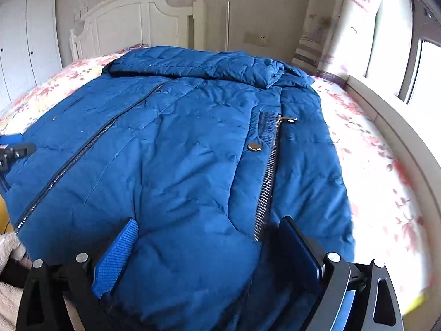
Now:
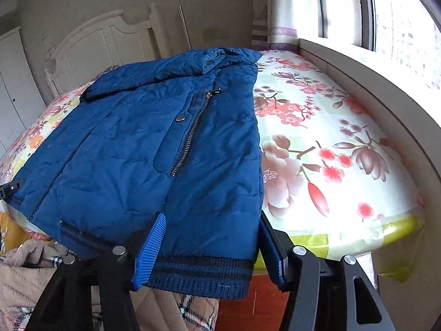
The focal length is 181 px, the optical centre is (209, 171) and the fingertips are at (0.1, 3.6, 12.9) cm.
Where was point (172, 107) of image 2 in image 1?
[238, 123]
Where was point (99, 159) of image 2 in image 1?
[136, 181]
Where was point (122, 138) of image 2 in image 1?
[173, 154]
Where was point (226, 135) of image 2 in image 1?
[322, 200]
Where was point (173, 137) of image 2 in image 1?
[252, 176]
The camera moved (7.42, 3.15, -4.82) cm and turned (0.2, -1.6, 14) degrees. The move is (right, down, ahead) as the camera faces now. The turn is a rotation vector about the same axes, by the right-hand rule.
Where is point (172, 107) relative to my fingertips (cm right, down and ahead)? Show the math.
Match in image 1: (238, 123)
Lens distortion: small
Without the rotation = (238, 123) rotated by (-0.2, 1.6, -14) degrees = (231, 117)
Disparity in x = 231 - 172 = 59 px
Pixels from centre = 231 - 209 = 22 px
Depth = (focal length × move right - pixels from centre × move ahead) / disparity = (181 × 7.42 - 22 × (-4.82)) / 59 = (1343.02 - (-106.04)) / 59 = 1449.06 / 59 = 24.6 cm
Right of the camera ≈ -5.3 cm
Down from the camera ≈ -9.3 cm
From the fingertips = (right, down, depth) - fingertips = (-5.3, -9.3, 24.6) - (0.1, 3.6, 12.9) = (-5.4, -12.9, 11.7) cm
Between the fingers? no
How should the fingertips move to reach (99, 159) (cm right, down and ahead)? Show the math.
Match in image 1: (136, 181)
Lens distortion: too large to triangulate
Depth ≈ 18.6 cm
Right of the camera ≈ -13.0 cm
Down from the camera ≈ -1.5 cm
From the fingertips = (right, down, depth) - fingertips = (-13.0, -1.5, 18.6) - (0.1, 3.6, 12.9) = (-13.1, -5.1, 5.7) cm
Between the fingers? no
